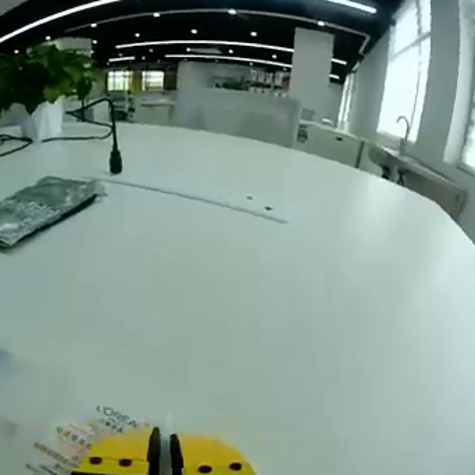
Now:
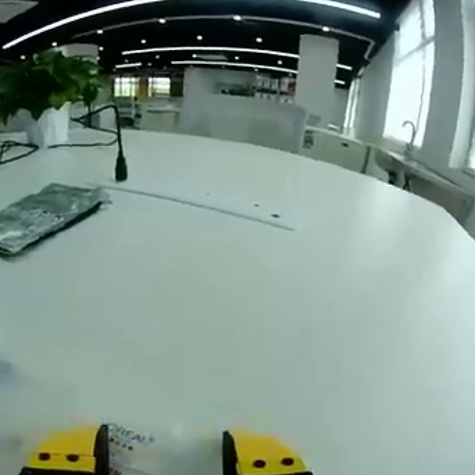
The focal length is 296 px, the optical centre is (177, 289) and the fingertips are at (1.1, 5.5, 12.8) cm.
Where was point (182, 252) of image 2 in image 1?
[178, 242]
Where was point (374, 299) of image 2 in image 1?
[367, 290]
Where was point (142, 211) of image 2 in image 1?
[137, 204]
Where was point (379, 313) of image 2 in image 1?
[372, 304]
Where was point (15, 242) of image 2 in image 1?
[11, 234]
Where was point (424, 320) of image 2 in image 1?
[416, 311]
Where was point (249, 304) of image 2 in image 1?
[244, 293]
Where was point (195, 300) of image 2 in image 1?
[190, 289]
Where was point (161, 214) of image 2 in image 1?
[156, 206]
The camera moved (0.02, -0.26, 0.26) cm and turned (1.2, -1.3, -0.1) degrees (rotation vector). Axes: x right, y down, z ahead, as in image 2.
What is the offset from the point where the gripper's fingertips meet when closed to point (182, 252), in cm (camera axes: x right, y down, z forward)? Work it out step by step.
In image 1: (178, 242)
Lens distortion: small
With the camera's turn undone = (178, 242) rotated by (-1.2, 1.3, 0.1) degrees = (185, 248)
Disparity in y = 248 - 252 = -4 px, too small to triangulate
Depth: about 25.7 cm
Right of the camera = (x - centre x) * depth / focal length = (182 - 177) * 25.7 / 296 = 0.4 cm
Down from the camera = (y - centre y) * depth / focal length = (252 - 289) * 25.7 / 296 = -3.2 cm
Offset = (right, down, depth) - fingertips = (0.4, -3.2, 25.7) - (1.1, 5.5, 12.8) = (-0.7, -8.7, 12.9) cm
Between the fingers? no
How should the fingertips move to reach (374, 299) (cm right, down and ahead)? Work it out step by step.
In image 1: (367, 290)
Lens distortion: too large to triangulate
Depth: about 21.6 cm
Right of the camera: about 17.1 cm
Down from the camera: about 0.9 cm
Offset = (right, down, depth) - fingertips = (17.1, 0.9, 21.6) - (1.1, 5.5, 12.8) = (16.0, -4.6, 8.8) cm
Between the fingers? no
